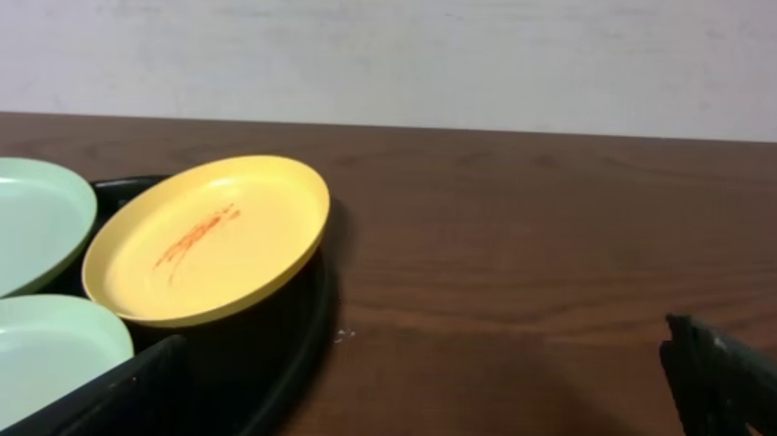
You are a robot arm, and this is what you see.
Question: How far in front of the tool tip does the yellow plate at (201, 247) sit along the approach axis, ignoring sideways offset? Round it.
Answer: Approximately 10 inches.

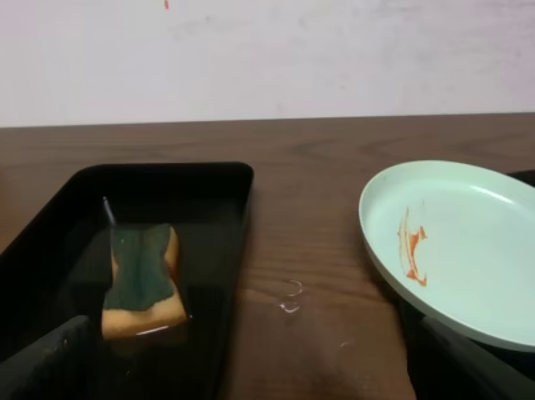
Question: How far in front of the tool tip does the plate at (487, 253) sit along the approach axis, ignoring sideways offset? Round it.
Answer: Approximately 8 inches.

